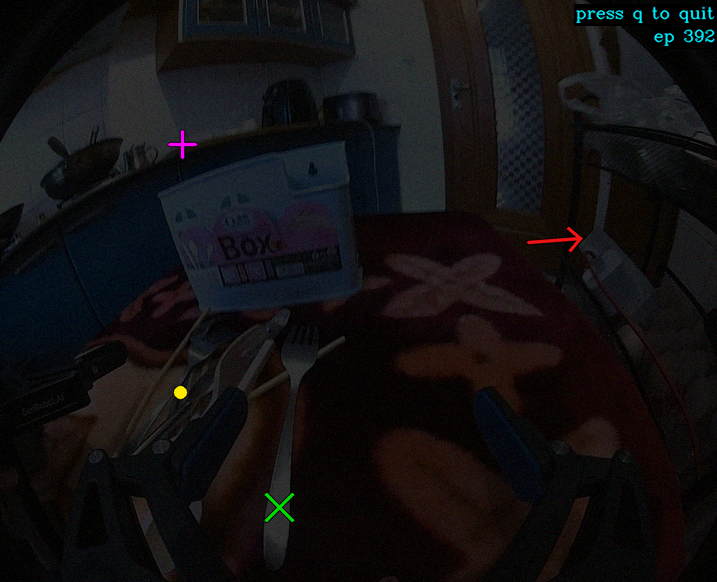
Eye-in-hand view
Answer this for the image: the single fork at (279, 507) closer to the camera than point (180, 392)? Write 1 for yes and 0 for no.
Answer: 1
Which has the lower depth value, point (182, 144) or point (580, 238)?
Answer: point (182, 144)
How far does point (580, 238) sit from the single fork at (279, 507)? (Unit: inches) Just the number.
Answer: 63.0
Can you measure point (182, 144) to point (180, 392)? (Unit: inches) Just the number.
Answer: 50.9
